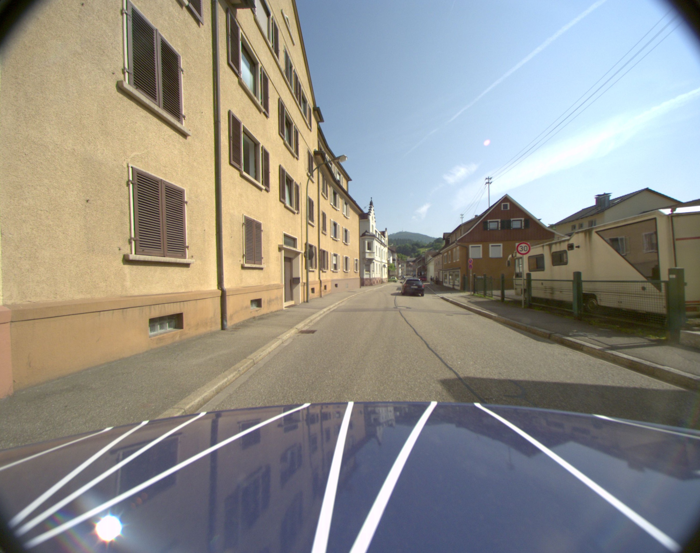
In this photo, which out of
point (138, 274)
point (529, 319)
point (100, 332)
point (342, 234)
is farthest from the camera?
point (342, 234)

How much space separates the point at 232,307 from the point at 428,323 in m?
6.49

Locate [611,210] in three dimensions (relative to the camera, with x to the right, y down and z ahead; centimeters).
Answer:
(3239, -852, 3059)

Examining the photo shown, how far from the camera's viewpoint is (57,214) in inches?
131

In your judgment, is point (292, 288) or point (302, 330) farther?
point (292, 288)

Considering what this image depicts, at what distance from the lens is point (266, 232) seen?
9252 millimetres

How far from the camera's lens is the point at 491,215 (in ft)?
81.9

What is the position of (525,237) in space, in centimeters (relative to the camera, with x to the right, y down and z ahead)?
(1730, -413, 2440)

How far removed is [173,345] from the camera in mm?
5026

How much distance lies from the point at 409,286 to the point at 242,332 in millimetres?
13806

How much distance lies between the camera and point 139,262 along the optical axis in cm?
437

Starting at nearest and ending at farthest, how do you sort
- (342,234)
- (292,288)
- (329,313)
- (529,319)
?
1. (529,319)
2. (329,313)
3. (292,288)
4. (342,234)

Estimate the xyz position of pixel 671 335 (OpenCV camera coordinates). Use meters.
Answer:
(6.83, 1.21, 5.24)

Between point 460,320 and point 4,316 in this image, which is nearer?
point 4,316

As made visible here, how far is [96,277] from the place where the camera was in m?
3.76

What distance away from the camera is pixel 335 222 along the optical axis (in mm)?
22148

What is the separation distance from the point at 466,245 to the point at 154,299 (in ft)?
86.5

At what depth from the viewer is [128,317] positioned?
416 centimetres

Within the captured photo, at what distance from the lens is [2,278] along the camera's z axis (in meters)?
2.85

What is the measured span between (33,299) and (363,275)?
1440 inches

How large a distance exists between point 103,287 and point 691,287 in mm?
12690

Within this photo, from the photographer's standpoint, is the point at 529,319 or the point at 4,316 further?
the point at 529,319

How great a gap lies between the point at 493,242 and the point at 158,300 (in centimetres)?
2752
